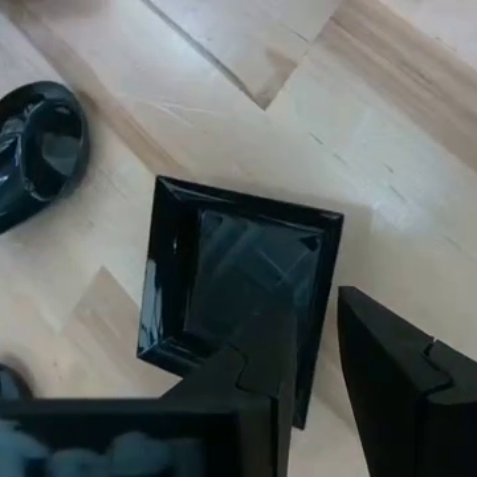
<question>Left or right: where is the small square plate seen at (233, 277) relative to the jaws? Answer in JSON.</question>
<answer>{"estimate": "left"}</answer>
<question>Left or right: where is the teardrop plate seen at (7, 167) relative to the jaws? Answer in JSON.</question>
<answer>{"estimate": "left"}</answer>
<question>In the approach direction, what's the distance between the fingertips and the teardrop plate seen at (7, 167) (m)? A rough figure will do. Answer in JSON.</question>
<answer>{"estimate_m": 0.07}</answer>
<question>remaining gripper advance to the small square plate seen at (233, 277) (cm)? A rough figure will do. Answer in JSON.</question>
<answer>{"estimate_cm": 3}</answer>
